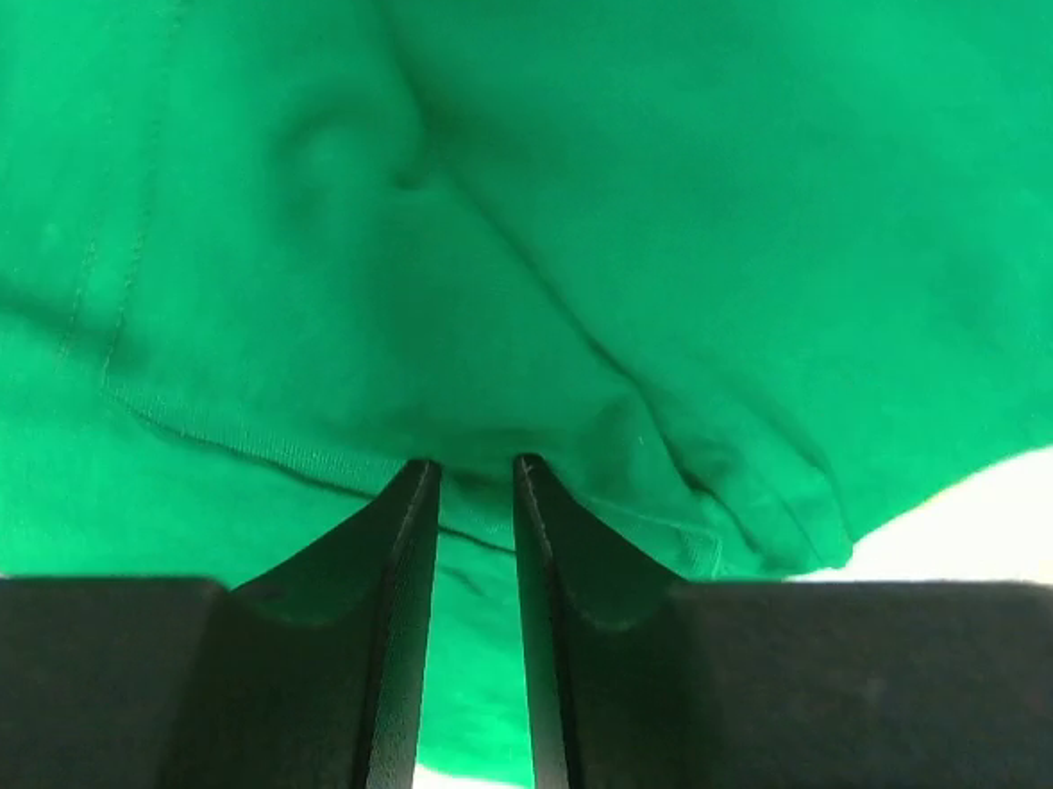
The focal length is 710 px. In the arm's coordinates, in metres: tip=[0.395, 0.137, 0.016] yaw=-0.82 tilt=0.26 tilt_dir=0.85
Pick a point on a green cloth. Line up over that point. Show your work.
Green cloth: pixel (288, 212)
Where the gripper would land: (475, 457)
Error right in the picture ≈ -0.033 m
Error up in the picture ≈ 0.053 m
Picture right, in the arm's axes = (cos(yaw), sin(yaw)) = (cos(-0.82), sin(-0.82)) = (0.682, -0.731)
Picture up, in the arm's axes = (-sin(yaw), cos(yaw)) = (0.731, 0.682)
Move = error right × picture right + error up × picture up = -0.033 × (0.682, -0.731) + 0.053 × (0.731, 0.682) = (0.016, 0.060) m
Target = tip + move = (0.395, 0.137) + (0.016, 0.060) = (0.411, 0.197) m
Distance to move = √(0.016² + 0.060²) = 0.062 m
Lined up to begin with (within 0.02 m)? 0.062 ≥ 0.02, so no
